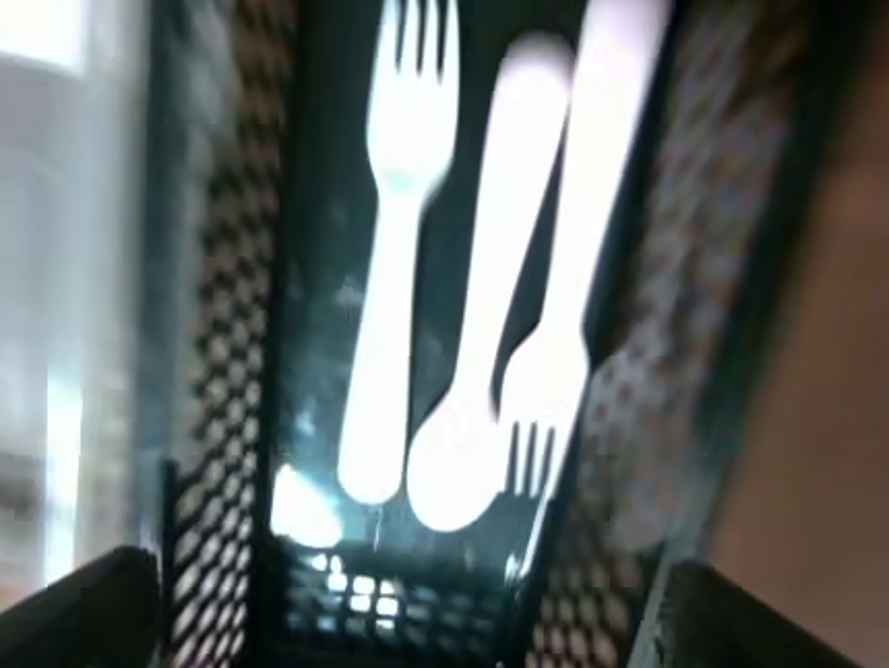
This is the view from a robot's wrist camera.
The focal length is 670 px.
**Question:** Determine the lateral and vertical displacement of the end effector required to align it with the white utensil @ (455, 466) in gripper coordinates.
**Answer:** right by 16 millimetres / down by 56 millimetres

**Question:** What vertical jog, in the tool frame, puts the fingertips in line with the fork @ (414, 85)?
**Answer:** up by 63 millimetres

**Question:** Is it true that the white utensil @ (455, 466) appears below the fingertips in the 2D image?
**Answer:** no

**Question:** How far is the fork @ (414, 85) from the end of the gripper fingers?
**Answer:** 150 millimetres

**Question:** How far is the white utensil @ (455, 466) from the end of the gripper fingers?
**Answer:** 134 millimetres

